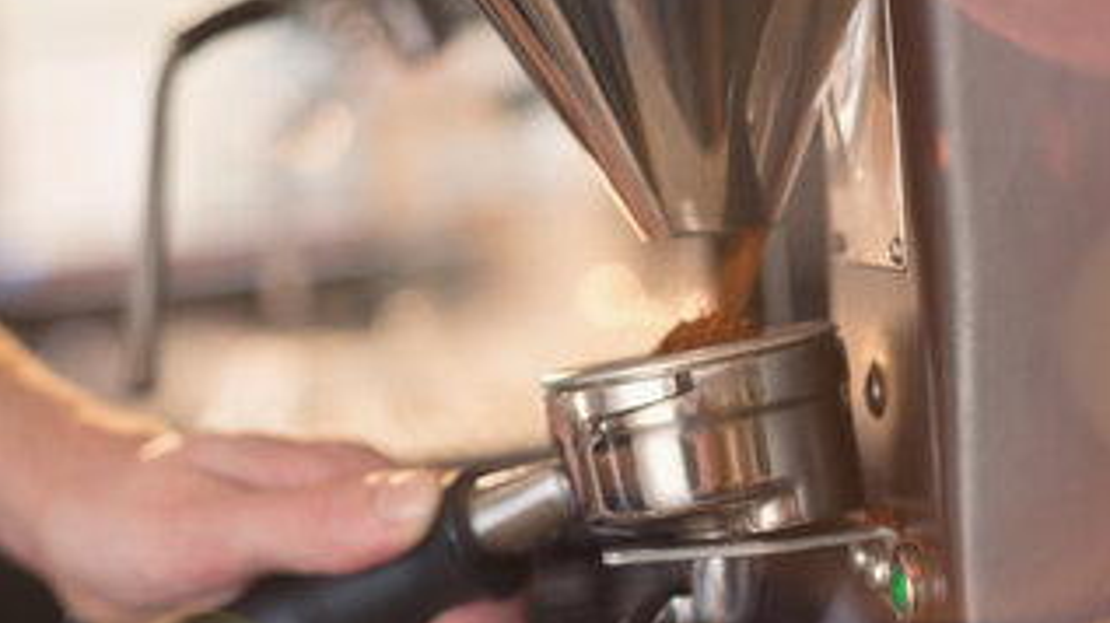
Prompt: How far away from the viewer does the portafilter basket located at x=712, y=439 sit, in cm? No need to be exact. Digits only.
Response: 67

